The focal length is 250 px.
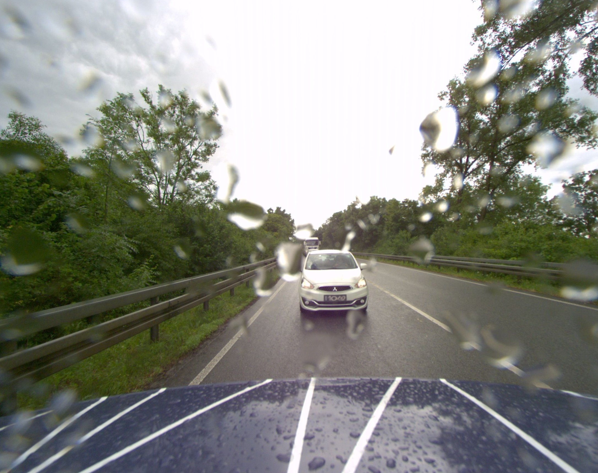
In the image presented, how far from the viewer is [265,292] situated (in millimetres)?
9376

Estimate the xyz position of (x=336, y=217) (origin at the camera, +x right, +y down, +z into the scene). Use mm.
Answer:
(11745, -5740, 76858)

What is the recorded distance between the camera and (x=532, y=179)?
29.3 meters

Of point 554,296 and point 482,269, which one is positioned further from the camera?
point 482,269

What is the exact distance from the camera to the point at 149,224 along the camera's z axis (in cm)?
822

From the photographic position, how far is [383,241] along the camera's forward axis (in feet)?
118

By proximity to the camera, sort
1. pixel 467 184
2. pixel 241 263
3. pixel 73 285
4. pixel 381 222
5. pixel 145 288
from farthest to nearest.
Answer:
pixel 381 222 → pixel 467 184 → pixel 241 263 → pixel 145 288 → pixel 73 285

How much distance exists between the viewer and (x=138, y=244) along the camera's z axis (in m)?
7.40

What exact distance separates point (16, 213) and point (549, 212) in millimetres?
45279

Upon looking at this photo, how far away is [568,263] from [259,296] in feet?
35.8

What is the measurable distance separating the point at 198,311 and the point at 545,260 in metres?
12.8

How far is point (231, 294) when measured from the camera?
8164 mm

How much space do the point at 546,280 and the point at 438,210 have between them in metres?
26.0

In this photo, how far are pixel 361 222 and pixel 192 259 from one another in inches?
1403

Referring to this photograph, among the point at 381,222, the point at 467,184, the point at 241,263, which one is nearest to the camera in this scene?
the point at 241,263

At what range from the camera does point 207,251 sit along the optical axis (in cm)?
1054

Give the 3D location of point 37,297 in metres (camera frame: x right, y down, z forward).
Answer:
(-4.36, 1.04, 4.43)

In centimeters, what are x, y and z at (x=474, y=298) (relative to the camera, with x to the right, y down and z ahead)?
(536, 188, 722)

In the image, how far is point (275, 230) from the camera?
5504 cm

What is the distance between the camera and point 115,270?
5728mm

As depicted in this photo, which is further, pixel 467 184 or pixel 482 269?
pixel 467 184

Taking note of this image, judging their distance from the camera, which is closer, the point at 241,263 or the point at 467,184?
the point at 241,263

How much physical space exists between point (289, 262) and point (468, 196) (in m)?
21.5
